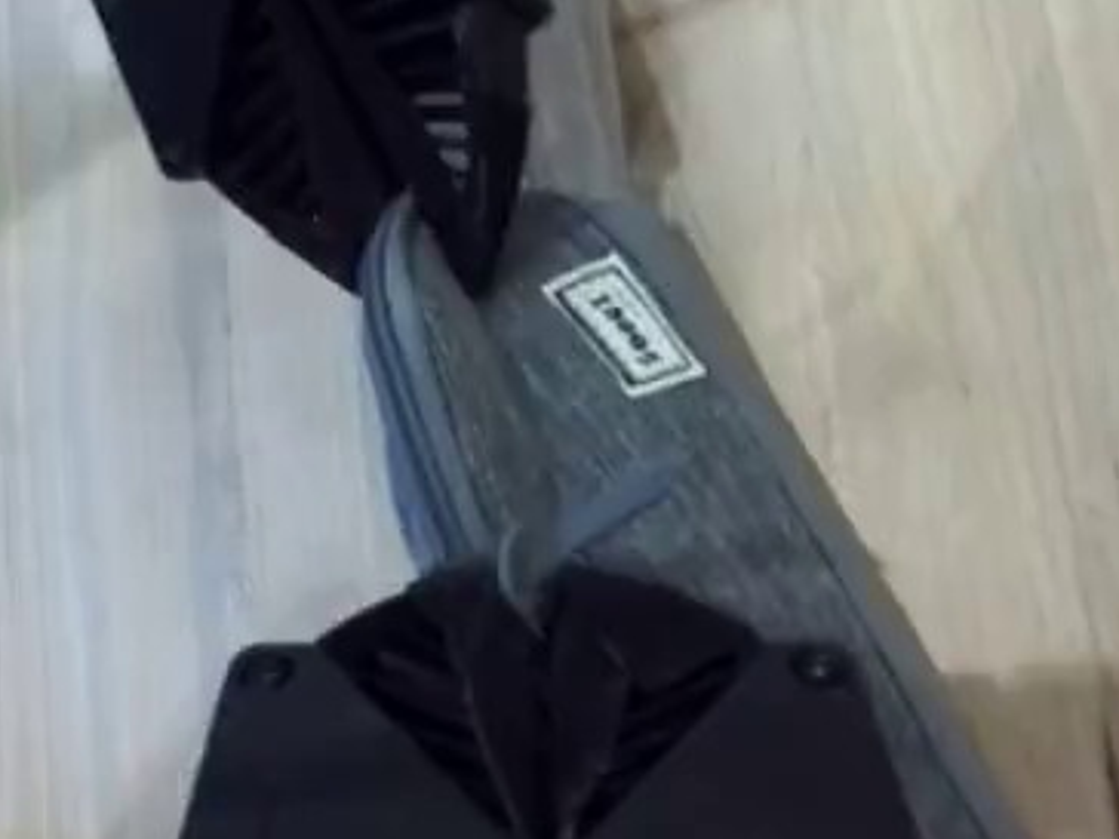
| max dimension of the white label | 3.2 cm |
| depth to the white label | 23.4 cm |
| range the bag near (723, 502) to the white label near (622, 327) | 4.3 cm |
